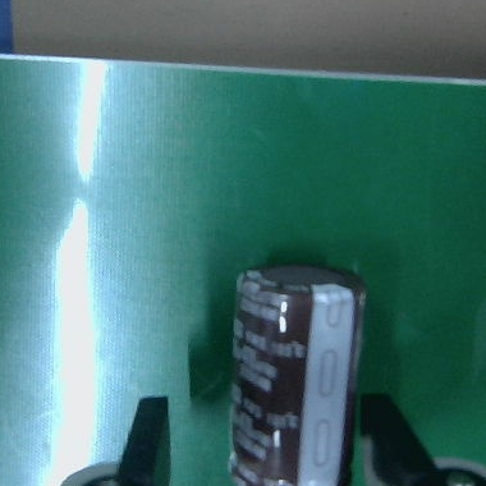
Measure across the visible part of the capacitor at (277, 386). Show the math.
Real size ~ 2.9 cm
Opposite edges: (234, 383), (355, 392)
Size in pixels = sqrt((355 - 234)**2 + (392 - 383)**2) = 121 px
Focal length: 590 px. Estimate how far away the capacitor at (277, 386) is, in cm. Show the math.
Distance = focal length * real size / size in pixels = 590 * 2.9 / 121 = 14.1 cm
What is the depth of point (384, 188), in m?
0.148
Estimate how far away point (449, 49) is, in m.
0.204
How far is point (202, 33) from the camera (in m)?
0.217
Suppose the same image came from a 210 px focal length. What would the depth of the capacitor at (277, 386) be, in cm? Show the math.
Distance = focal length * real size / size in pixels = 210 * 2.9 / 121 = 5.0 cm
